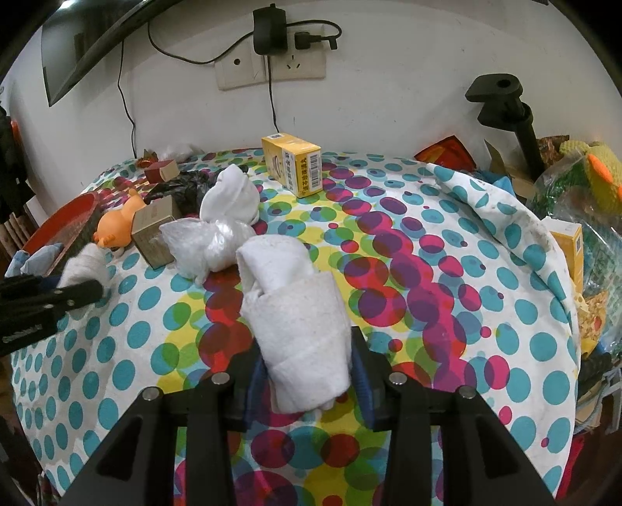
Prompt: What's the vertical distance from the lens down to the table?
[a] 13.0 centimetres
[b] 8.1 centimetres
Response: a

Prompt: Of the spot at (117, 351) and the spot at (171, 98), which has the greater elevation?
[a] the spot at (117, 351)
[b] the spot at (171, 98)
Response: b

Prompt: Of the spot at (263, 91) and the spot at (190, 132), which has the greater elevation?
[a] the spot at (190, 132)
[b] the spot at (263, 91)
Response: b

